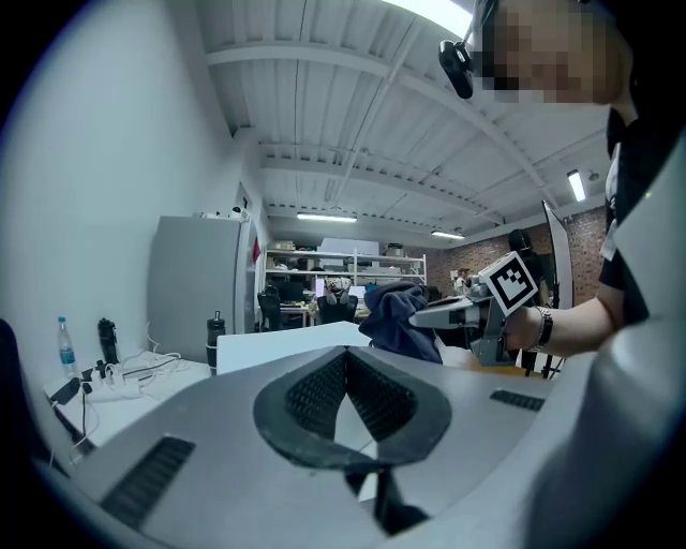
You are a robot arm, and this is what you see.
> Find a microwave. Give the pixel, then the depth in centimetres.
No microwave visible.
